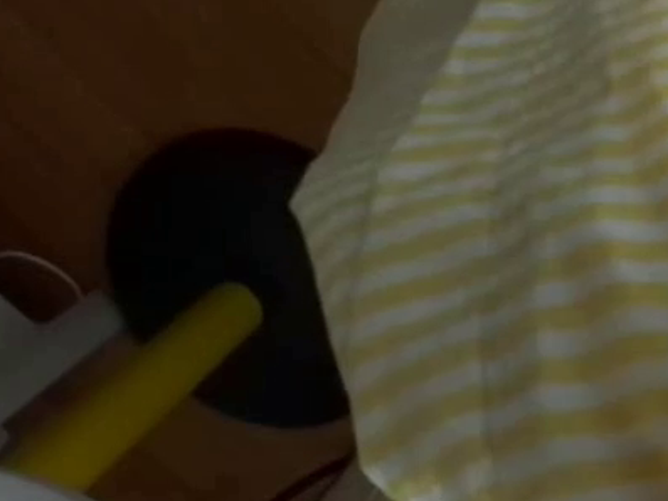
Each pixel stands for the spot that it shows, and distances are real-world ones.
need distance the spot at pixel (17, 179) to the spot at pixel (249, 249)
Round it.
1 foot
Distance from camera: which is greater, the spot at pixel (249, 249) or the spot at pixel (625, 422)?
the spot at pixel (249, 249)
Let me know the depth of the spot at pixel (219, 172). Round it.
5 feet
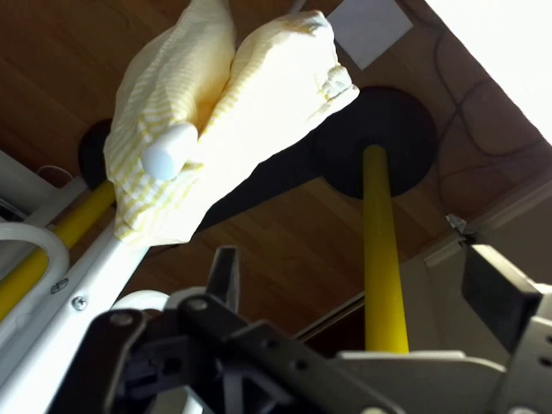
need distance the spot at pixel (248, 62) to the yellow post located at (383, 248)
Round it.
2 feet
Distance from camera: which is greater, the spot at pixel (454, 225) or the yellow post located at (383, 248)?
the spot at pixel (454, 225)
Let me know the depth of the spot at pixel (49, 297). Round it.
1 foot
